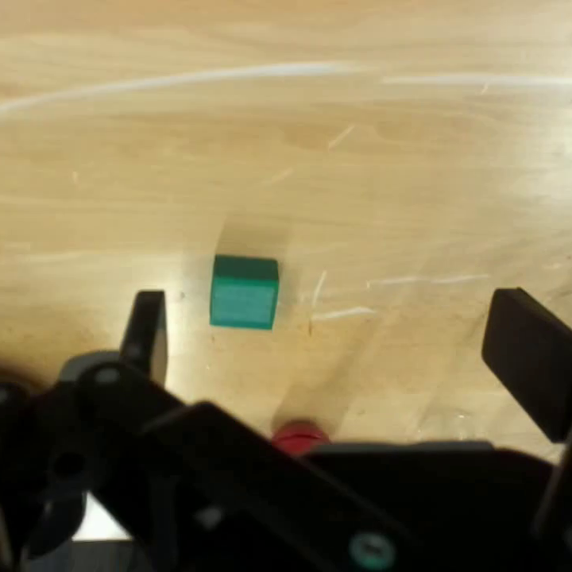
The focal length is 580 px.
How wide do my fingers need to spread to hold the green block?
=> 3.9 centimeters
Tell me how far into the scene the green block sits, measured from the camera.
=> 34.0 centimeters
